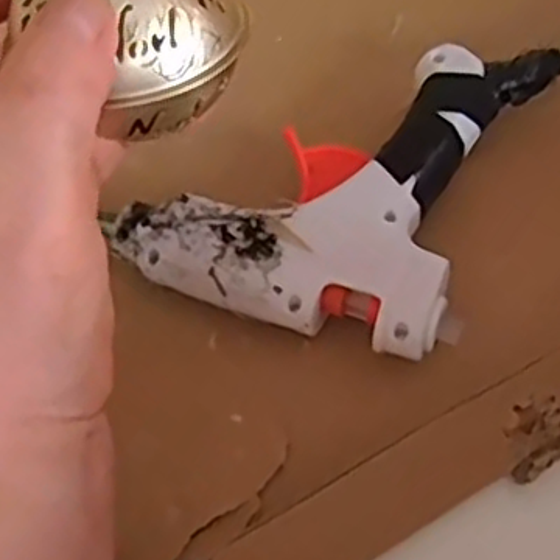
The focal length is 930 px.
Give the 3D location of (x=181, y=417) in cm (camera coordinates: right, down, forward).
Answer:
(-2.9, 4.1, 28.8)

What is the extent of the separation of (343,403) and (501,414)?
1.96 inches

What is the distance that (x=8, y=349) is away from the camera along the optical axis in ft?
0.653

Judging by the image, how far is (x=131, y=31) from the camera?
0.212 metres

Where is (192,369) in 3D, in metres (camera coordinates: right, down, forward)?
(-0.027, 0.027, 0.294)

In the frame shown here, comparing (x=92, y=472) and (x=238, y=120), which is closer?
(x=92, y=472)

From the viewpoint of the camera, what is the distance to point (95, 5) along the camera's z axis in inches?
8.04

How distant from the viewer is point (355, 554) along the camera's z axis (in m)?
0.270

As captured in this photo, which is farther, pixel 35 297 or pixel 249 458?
pixel 249 458

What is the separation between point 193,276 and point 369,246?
0.054 meters

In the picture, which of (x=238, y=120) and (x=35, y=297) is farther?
(x=238, y=120)

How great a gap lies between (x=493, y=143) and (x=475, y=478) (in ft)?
0.361

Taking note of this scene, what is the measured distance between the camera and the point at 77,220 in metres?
0.197

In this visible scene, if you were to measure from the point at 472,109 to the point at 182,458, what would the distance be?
142mm

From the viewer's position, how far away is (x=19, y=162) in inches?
7.47

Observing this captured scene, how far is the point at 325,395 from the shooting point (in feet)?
0.954

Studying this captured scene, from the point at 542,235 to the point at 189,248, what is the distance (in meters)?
0.115

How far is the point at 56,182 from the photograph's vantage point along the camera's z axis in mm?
193

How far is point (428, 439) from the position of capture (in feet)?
0.855

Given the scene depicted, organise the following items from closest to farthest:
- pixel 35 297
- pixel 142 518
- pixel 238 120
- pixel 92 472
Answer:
1. pixel 35 297
2. pixel 92 472
3. pixel 142 518
4. pixel 238 120

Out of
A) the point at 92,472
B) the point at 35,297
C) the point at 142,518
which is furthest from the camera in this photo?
the point at 142,518

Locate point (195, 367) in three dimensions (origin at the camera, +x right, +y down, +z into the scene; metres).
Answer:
(-0.026, 0.027, 0.294)

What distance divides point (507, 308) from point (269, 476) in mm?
91
